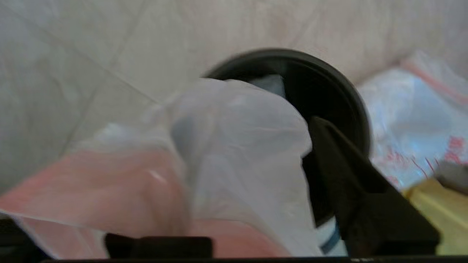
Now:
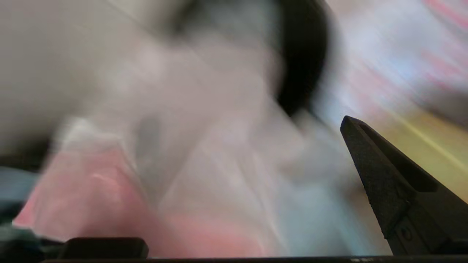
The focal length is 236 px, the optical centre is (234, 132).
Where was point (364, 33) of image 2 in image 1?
[378, 111]
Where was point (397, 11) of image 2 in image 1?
[409, 92]
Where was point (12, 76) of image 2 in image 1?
out of view
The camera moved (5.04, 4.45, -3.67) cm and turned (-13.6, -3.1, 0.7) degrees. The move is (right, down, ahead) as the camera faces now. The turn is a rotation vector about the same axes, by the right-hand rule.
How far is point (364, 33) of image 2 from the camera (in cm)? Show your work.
Match in image 1: (378, 111)
Lens distortion: small
Without the rotation = (378, 111) rotated by (13.6, 3.1, -0.7) degrees = (404, 48)
Disparity in x = 404 - 364 = 40 px
Pixels from centre = 404 - 234 = 170 px
Depth = (focal length * move right - pixels from centre * move ahead) / disparity = (236 * 5.04 - 170 * (-3.67)) / 40 = (1189.44 - (-623.9)) / 40 = 1813.34 / 40 = 45.3 cm
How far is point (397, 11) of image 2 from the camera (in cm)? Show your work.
Match in image 1: (409, 92)
Lens distortion: small
Without the rotation = (409, 92) rotated by (13.6, 3.1, -0.7) degrees = (443, 25)
Disparity in x = 443 - 397 = 46 px
Pixels from centre = 443 - 234 = 209 px
Depth = (focal length * move right - pixels from centre * move ahead) / disparity = (236 * 5.04 - 209 * (-3.67)) / 46 = (1189.44 - (-767.03)) / 46 = 1956.47 / 46 = 42.5 cm
